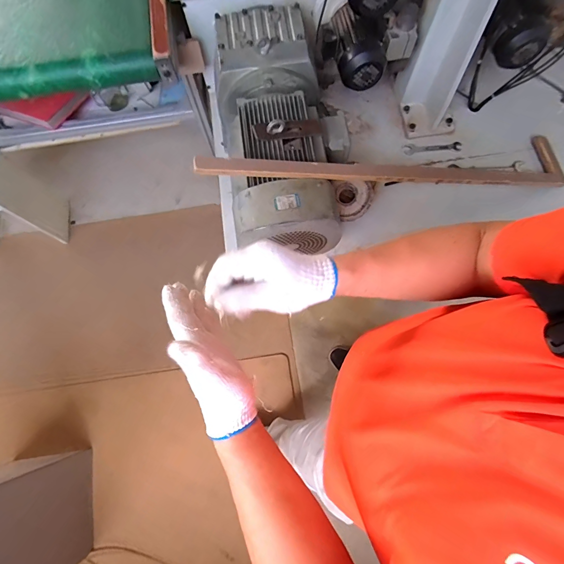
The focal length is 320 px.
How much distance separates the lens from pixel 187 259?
156.1cm

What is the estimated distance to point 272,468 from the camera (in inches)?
13.84

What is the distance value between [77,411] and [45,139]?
1.146m

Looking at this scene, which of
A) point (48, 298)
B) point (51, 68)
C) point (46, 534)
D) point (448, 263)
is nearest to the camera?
point (448, 263)

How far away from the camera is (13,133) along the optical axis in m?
1.293

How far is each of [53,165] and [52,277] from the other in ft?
1.838

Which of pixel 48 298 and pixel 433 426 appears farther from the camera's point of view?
pixel 48 298

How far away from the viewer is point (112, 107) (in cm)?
134.6

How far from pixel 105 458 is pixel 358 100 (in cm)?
168.6

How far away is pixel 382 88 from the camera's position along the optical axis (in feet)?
3.675

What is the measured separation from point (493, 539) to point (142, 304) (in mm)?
1574

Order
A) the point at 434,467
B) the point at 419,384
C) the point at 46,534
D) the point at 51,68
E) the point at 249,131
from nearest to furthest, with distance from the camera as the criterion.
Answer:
the point at 434,467, the point at 419,384, the point at 249,131, the point at 51,68, the point at 46,534

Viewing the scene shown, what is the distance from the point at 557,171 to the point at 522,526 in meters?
1.201

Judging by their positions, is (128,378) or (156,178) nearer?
(128,378)

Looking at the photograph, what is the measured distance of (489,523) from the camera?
0.197m

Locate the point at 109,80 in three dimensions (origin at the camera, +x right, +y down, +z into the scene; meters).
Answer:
(-0.445, -0.520, 0.837)

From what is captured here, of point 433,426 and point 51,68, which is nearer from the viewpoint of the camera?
point 433,426

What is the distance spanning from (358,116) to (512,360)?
3.543 feet

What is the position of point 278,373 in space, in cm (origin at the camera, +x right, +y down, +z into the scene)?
(-1.6, 40.0, 142.6)

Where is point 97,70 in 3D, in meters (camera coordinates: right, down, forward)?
(-0.463, -0.532, 0.817)

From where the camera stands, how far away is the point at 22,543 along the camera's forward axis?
1.081m

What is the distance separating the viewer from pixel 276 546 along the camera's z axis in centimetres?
32.4

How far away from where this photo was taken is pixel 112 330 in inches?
59.61
